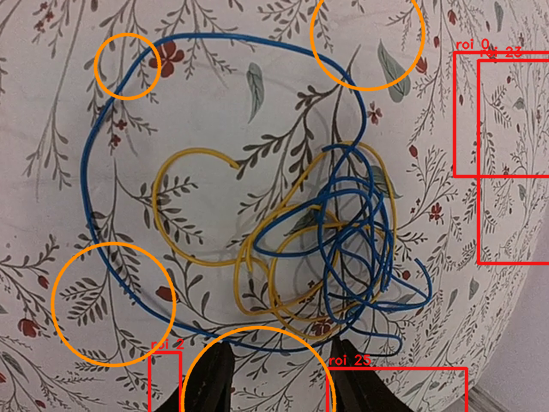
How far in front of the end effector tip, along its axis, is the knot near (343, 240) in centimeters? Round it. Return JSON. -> {"estimate_cm": 7}
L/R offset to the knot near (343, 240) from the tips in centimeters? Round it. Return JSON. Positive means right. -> {"right_cm": 3}
